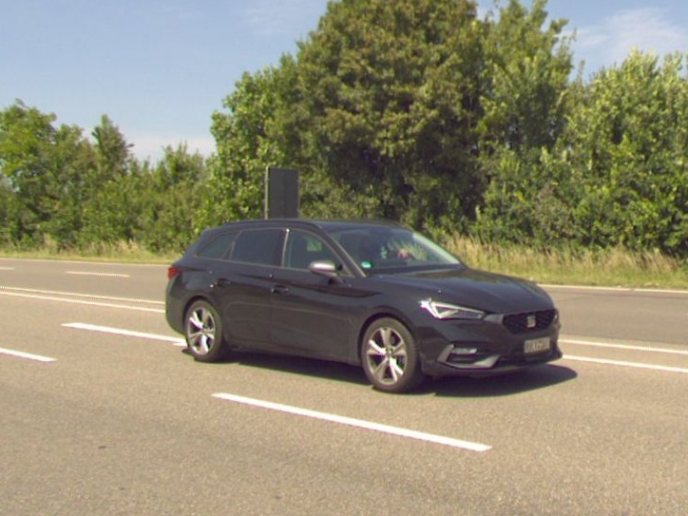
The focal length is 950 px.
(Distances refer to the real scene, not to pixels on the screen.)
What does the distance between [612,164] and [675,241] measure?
9.70 ft

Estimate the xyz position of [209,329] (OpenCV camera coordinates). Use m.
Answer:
(-1.30, 0.68, 9.71)

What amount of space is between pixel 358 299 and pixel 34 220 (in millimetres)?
39142

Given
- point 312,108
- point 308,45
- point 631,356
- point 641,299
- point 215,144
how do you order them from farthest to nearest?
point 215,144
point 308,45
point 312,108
point 641,299
point 631,356

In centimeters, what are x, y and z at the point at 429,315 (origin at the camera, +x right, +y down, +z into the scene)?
(79, 50, 864)

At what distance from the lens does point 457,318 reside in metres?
8.73

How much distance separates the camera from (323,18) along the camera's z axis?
103 feet

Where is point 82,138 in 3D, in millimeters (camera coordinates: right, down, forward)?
(-12962, -5883, 49185)

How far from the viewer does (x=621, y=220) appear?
22.7m

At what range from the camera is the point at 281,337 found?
29.2ft

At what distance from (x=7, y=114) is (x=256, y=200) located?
62.0ft

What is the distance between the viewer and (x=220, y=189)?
35181 mm

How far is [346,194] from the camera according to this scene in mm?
30540

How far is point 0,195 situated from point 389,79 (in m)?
26.1

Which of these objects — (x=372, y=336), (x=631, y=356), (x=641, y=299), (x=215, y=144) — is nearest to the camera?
(x=372, y=336)

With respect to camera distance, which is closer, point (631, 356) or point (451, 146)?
point (631, 356)

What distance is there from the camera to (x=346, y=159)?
101 feet

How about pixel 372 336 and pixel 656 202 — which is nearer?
pixel 372 336

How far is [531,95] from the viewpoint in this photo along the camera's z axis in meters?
25.0

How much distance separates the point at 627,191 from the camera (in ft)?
75.5

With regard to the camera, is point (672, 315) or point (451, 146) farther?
point (451, 146)

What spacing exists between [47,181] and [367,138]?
1994cm

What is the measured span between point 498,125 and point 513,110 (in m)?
1.72
